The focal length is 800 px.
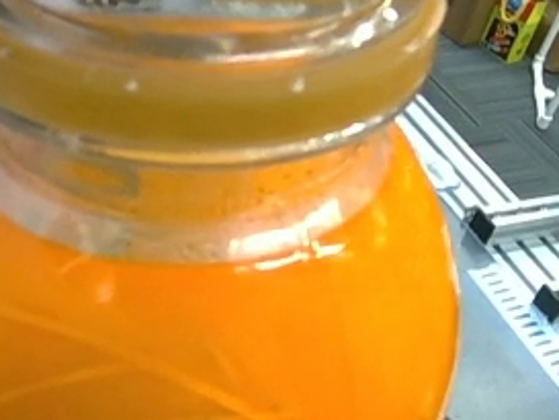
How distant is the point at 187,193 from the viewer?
2.48 inches

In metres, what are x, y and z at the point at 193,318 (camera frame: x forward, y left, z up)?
(0.064, 0.007, -0.009)

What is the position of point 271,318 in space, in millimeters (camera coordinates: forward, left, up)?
(67, 1, -9)

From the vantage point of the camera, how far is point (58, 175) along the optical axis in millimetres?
63

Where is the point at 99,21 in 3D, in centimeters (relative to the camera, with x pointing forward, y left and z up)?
(5.5, 1.3, 1.3)

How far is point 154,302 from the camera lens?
64 mm

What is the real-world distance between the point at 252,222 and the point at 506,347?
2.370ft

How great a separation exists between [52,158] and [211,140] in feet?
0.045

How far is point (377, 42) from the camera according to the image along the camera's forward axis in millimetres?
62

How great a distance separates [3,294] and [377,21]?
0.037 meters

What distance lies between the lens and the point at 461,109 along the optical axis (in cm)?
254.3

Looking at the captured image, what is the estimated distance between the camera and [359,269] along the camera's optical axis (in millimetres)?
72

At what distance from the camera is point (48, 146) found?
62 millimetres

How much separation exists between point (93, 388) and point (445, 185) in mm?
870

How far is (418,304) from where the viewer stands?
78 mm

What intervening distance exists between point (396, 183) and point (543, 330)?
0.741 meters

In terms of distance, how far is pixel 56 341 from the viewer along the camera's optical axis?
0.208ft
